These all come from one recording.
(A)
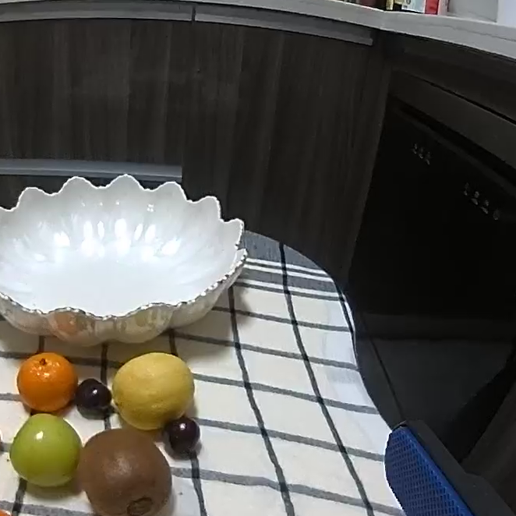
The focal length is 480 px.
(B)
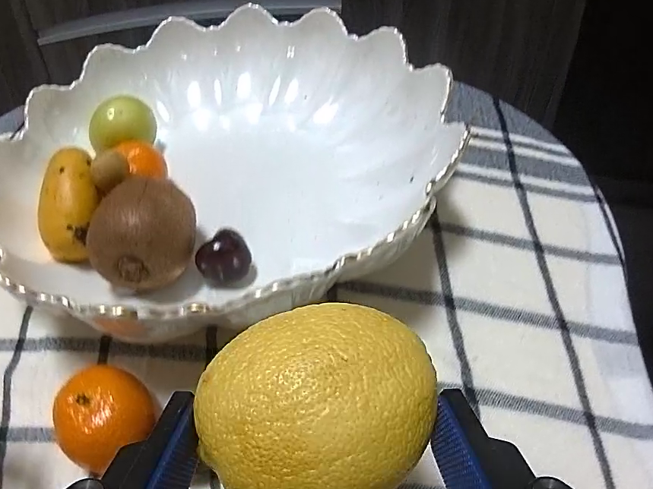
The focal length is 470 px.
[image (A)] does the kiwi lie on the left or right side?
left
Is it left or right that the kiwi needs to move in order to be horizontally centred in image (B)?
right
